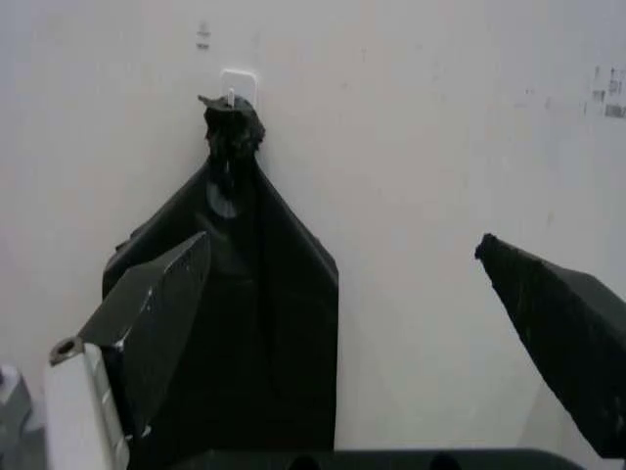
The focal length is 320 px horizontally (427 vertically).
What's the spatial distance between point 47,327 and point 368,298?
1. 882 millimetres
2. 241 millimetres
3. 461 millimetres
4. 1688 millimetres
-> 3
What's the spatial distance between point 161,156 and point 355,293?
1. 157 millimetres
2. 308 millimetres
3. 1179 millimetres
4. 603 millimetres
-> 2
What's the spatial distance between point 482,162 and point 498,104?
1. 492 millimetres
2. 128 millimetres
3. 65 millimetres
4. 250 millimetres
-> 3
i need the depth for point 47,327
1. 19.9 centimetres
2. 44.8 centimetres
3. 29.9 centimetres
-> 2
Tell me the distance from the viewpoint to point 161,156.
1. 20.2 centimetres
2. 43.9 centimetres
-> 2
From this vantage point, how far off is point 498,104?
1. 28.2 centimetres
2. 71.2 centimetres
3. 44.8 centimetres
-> 3
